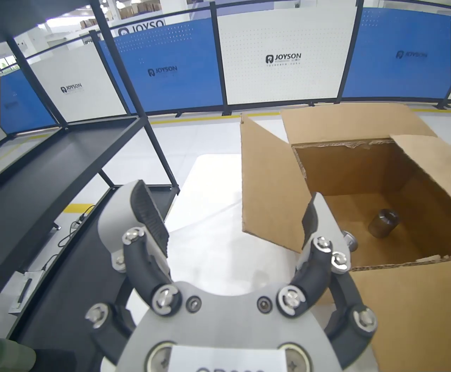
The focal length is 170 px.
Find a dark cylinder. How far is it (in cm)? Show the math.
Location: (384, 223)
Opposite edges: (372, 235), (394, 211)
Size in pixels = √((394 − 372)² + (235 − 211)²) = 33 px
Physical size ≈ 6.3 cm
Distance = focal length × physical size / size in pixels = 170 × 6.3 / 33 = 32.5 cm
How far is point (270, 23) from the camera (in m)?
1.656
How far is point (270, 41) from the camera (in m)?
1.769
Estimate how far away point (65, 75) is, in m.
1.981
